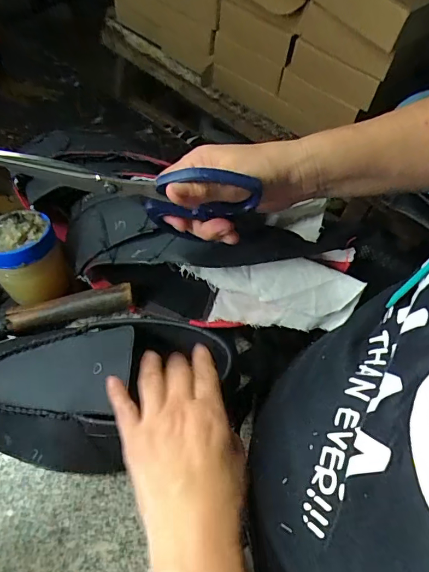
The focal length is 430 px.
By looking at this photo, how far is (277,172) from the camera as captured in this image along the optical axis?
0.321 meters

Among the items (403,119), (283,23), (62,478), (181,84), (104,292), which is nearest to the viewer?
(403,119)

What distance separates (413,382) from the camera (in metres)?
0.201

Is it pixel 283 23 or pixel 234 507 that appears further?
pixel 283 23

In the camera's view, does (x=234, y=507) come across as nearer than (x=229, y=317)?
Yes

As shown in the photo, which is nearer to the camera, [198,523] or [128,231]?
[198,523]

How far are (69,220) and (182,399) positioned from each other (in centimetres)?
30.5

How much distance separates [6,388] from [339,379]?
11.80 inches

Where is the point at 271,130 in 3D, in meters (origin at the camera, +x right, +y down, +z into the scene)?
(0.149, -0.405, 1.125)

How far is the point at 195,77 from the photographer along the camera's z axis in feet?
4.138

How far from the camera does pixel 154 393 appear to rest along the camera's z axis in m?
0.313

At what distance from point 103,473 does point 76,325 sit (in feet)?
0.537

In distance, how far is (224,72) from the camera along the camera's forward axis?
105.7 cm

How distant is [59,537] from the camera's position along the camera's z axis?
0.369m

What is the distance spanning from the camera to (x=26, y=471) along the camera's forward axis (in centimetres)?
39.5

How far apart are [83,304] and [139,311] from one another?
0.203 ft

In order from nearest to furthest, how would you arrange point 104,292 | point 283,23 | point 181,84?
point 104,292
point 283,23
point 181,84

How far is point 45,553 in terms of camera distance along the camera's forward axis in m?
0.362

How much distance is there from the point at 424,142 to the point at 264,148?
0.121 meters

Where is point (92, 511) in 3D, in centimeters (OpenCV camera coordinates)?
(-11.0, 20.4, 38.1)

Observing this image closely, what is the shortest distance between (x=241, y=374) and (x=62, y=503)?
0.209m

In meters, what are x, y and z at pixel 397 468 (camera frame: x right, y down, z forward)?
(0.077, 0.077, 0.182)

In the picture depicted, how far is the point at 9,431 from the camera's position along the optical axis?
0.392m
